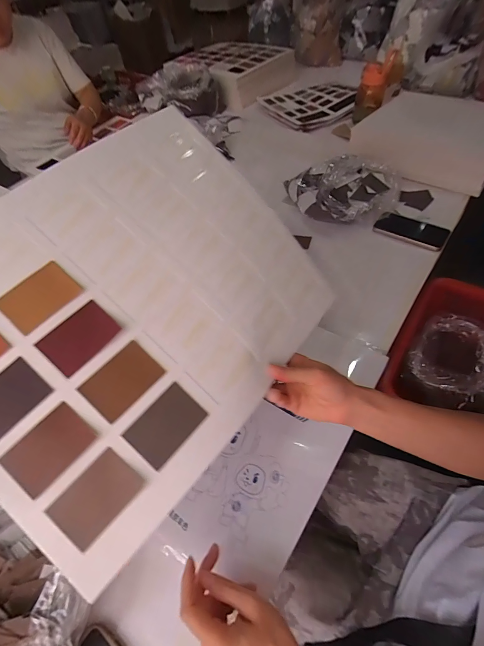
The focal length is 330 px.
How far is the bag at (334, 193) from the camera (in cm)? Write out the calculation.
Edge pixels: (288, 199), (399, 179)
Actual span ≈ 28.8 cm
Span in the image = √((399 − 288)² + (199 − 179)²) = 113 px
Depth = focal length × actual span / span in the image = 330 × 28.8 / 113 = 84.1 cm
